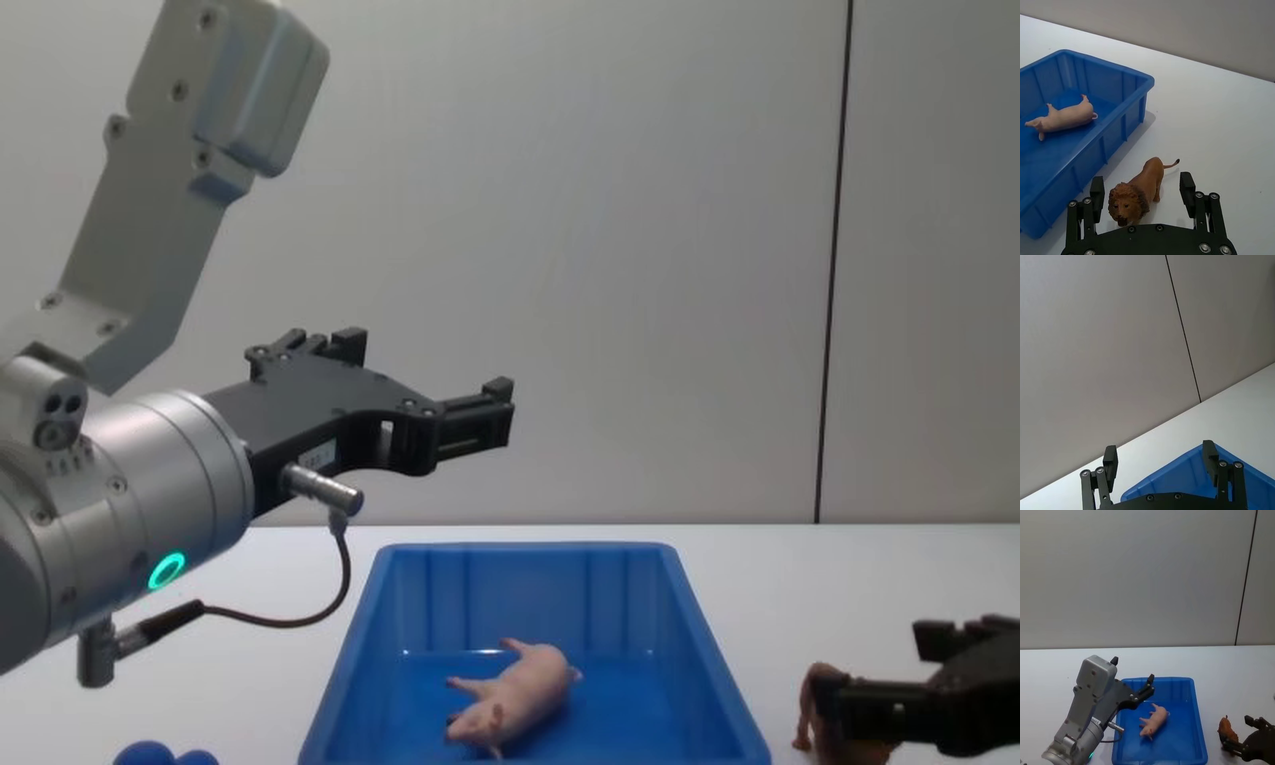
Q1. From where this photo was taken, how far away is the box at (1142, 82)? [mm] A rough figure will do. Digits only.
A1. 292

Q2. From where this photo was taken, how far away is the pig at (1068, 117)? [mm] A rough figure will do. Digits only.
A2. 277

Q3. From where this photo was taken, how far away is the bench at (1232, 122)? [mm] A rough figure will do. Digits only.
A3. 341

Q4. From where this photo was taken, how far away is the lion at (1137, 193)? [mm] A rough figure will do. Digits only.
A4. 164

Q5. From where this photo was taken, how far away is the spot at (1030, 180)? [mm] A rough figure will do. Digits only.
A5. 236

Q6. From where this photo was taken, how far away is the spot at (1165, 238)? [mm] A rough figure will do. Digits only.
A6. 105

